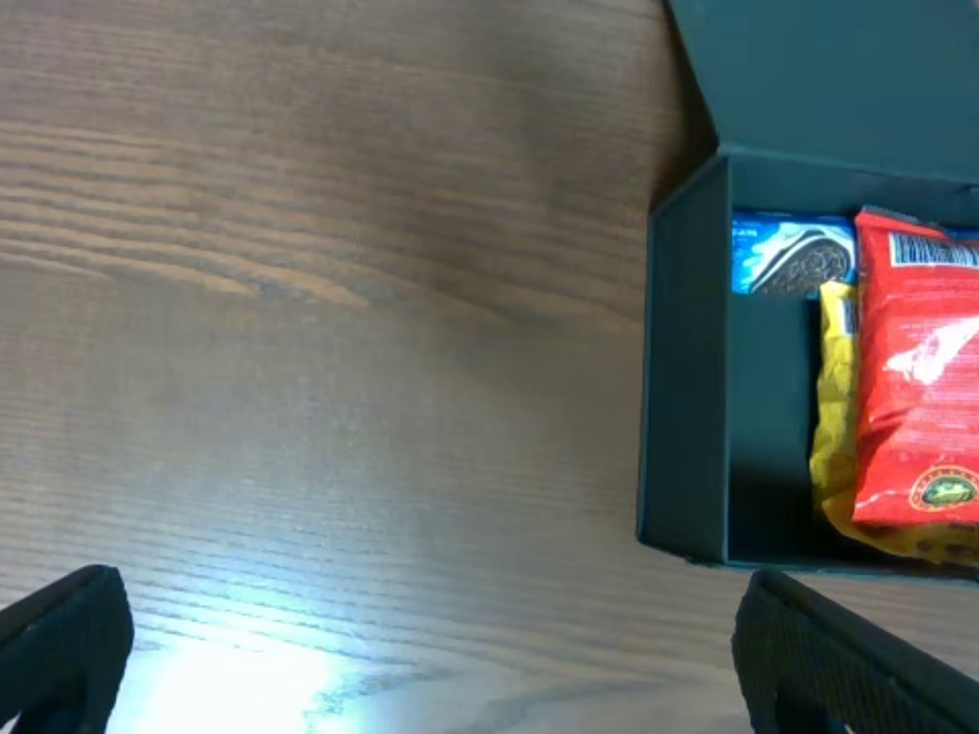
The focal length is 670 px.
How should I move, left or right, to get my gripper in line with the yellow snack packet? Right.
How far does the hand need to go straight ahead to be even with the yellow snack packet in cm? Roughly 17.8 centimetres.
